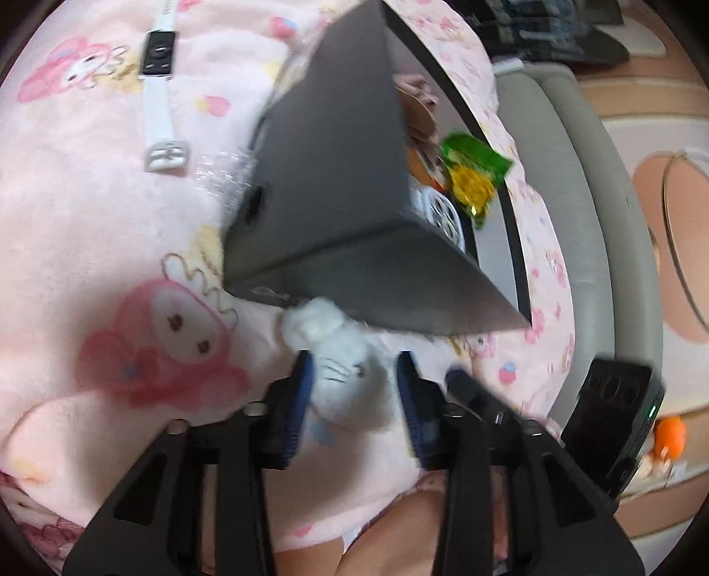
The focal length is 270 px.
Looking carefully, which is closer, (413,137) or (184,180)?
(184,180)

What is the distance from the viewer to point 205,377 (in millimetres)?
108

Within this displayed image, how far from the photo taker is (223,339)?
11.9 centimetres

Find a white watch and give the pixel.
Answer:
(160, 89)

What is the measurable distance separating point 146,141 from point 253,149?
0.230 feet

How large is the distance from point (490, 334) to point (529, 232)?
0.277 m

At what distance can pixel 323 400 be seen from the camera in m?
0.129

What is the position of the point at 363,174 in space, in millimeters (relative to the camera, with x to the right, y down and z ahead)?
(3, -35, 78)

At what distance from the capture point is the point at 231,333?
12.4 centimetres

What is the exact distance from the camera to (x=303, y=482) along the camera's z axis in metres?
0.125

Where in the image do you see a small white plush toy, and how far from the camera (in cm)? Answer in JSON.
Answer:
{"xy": [346, 381], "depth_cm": 13.4}

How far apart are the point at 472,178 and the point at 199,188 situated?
0.305 meters

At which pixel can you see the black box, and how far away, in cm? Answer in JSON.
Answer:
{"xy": [333, 177], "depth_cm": 8.7}

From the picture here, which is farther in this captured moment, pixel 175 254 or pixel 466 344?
pixel 466 344

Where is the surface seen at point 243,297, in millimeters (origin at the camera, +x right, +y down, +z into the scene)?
(-55, 3, 132)

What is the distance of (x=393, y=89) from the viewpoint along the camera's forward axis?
78mm

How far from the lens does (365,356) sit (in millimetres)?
141

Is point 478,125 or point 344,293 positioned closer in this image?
point 344,293

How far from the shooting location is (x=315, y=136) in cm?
10.2

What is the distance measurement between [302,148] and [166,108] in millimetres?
95

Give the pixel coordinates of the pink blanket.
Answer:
[89, 222]
